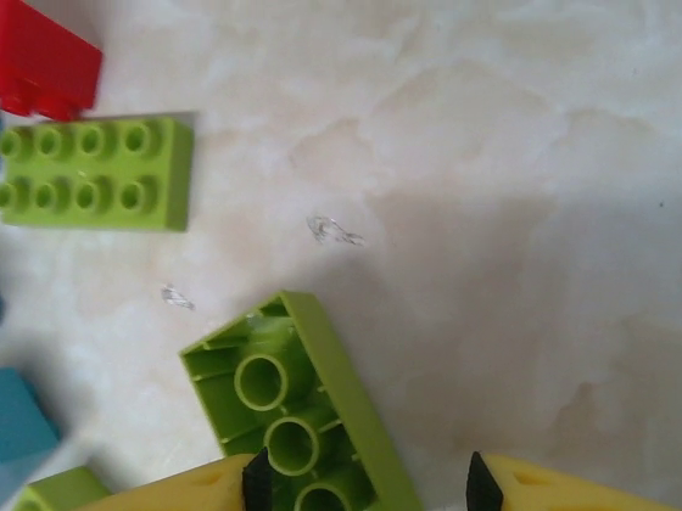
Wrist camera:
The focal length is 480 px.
Prompt: Should the hand be moved left or right to match up with the upturned lime green brick?
Response: left

Prompt: What's the approach distance from the fingertips to the upturned lime green brick? Round it.
Response: 2 cm

